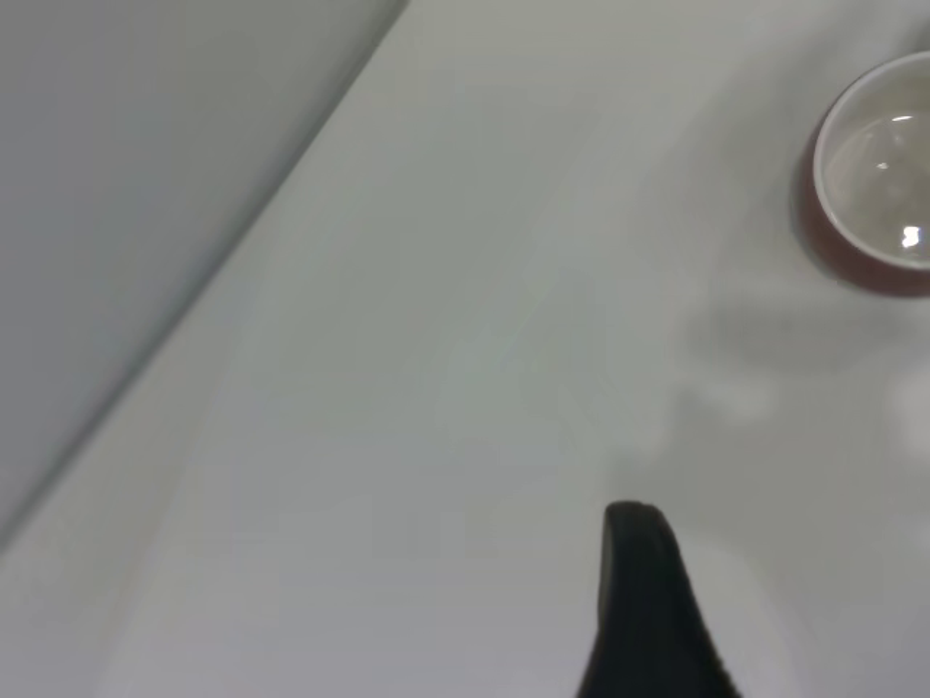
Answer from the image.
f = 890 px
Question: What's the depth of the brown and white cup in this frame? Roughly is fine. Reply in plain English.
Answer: Looks like 410 millimetres.

